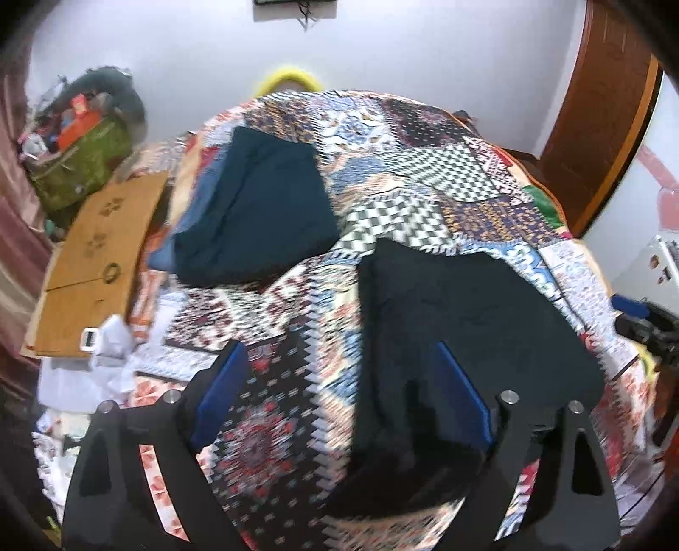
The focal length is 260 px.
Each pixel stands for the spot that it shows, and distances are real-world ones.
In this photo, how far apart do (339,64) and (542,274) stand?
141.1 centimetres

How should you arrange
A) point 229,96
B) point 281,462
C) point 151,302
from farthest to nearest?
point 229,96 → point 151,302 → point 281,462

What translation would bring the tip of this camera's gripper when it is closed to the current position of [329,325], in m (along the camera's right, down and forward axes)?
(-0.011, 0.013, 0.111)

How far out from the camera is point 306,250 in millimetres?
350

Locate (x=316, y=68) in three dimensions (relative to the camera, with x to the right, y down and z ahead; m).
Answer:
(-0.134, -1.109, 1.088)

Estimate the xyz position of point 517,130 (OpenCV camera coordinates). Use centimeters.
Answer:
(147.5, -119.9, 157.0)

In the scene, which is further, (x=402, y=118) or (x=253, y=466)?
(x=402, y=118)

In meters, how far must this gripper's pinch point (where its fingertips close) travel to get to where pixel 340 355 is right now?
0.092

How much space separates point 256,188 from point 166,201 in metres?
0.371

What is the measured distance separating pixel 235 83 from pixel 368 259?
1.400m

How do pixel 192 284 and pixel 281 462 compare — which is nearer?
pixel 281 462

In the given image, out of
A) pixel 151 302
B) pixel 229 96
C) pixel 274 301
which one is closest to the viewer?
pixel 274 301

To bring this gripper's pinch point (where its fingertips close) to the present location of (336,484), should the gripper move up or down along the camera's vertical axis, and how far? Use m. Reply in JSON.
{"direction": "down", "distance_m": 0.112}

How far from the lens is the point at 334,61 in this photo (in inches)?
41.97

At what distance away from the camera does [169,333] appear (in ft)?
0.930

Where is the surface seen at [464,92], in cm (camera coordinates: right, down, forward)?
(82.8, -122.2, 129.6)

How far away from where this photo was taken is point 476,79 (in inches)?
47.58

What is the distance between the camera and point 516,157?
1780 mm

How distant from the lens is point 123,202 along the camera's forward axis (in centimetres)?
47.9

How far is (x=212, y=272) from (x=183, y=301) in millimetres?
64

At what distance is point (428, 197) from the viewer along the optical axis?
400 millimetres

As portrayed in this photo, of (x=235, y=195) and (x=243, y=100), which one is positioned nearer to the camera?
(x=235, y=195)

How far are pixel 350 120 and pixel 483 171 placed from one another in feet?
1.188

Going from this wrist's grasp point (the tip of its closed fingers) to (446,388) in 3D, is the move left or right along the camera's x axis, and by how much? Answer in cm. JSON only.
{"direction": "right", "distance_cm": 4.3}

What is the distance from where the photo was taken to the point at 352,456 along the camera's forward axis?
15.1cm

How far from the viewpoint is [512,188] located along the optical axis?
1.567 feet

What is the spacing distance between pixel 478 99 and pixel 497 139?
0.450 meters
